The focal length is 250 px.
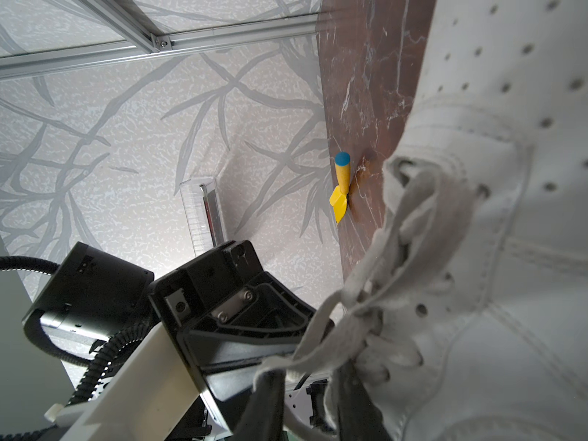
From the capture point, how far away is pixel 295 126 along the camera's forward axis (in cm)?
69.2

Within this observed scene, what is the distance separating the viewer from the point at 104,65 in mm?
645

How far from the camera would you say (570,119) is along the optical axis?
1.89 inches

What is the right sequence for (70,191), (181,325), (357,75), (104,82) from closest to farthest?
(181,325), (357,75), (104,82), (70,191)

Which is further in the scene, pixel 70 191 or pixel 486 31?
pixel 70 191

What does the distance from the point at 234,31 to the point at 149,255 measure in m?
0.62

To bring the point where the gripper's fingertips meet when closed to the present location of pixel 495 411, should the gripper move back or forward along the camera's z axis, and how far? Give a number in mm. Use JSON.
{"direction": "back", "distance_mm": 29}

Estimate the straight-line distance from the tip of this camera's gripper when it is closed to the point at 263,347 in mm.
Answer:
33

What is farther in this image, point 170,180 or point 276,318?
point 170,180

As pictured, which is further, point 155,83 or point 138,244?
point 138,244

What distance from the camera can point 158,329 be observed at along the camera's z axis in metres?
0.16

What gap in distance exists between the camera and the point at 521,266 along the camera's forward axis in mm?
59

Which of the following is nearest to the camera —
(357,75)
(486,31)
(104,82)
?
(486,31)

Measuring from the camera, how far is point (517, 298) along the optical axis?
61 mm

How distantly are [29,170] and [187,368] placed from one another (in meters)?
0.87

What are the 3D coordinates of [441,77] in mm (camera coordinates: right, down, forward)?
(45, -40, 73)

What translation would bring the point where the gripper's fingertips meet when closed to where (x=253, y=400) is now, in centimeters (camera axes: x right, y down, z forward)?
(-1.5, -0.4, -2.3)

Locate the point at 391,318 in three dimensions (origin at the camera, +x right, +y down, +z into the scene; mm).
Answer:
(35, 32, 86)

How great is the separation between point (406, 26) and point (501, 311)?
0.715ft

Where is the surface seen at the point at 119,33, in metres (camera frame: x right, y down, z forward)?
(-0.340, -0.344, 0.511)

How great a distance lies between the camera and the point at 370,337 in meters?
0.09

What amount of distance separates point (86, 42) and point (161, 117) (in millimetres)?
194

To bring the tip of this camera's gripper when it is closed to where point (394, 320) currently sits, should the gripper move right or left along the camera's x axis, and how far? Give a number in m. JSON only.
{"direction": "right", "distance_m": 0.031}

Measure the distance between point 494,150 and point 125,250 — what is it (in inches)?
35.39

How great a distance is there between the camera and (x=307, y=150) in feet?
2.32

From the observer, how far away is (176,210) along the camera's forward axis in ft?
2.43

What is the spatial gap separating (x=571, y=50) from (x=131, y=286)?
0.810 feet
